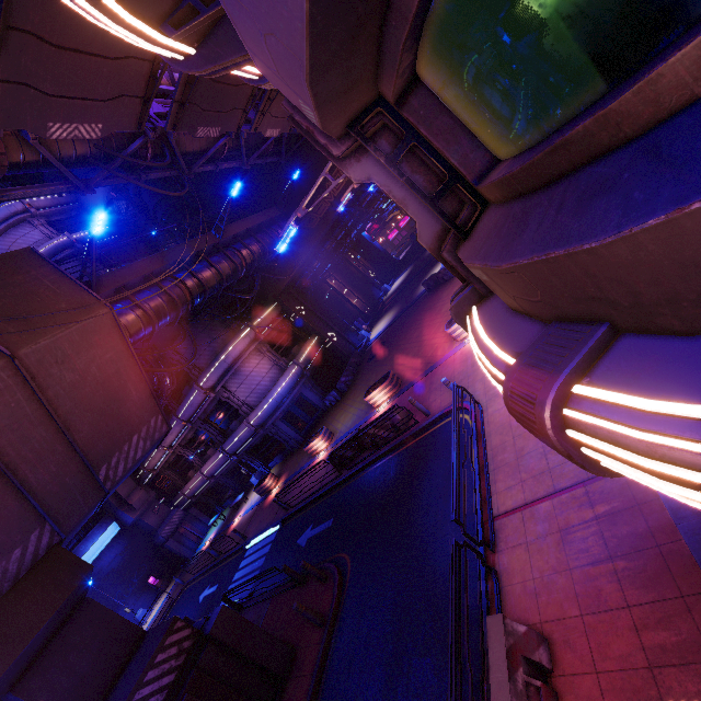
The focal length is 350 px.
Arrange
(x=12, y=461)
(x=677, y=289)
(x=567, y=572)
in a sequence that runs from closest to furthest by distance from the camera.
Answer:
(x=677, y=289)
(x=567, y=572)
(x=12, y=461)

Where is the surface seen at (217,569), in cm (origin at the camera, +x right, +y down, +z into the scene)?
(-926, 1521, 2439)

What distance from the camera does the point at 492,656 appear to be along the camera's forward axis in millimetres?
5199

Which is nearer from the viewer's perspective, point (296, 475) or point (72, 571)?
point (72, 571)

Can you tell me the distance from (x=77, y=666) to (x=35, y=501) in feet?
13.5

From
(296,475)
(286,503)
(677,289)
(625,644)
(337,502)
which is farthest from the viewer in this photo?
(296,475)

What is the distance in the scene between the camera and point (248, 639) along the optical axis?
10.2 meters

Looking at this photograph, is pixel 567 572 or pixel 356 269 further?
pixel 356 269

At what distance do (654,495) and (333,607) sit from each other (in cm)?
911

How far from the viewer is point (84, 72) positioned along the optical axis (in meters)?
7.07

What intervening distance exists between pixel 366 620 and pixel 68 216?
41.8 meters

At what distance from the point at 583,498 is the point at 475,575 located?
286cm

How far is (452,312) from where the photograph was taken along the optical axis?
14.1 ft

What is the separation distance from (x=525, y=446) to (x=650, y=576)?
373cm

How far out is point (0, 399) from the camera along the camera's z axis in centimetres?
808

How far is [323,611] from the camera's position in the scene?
35.6ft

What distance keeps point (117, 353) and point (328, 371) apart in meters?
21.8

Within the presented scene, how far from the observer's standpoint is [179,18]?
3.03m

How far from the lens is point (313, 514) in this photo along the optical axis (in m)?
17.1

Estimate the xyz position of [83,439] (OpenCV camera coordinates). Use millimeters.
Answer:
(-7574, 2535, 9953)

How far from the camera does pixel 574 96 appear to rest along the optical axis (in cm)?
187

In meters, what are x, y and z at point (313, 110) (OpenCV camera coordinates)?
(-0.27, -1.75, 2.55)

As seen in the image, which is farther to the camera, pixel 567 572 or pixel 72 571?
pixel 72 571
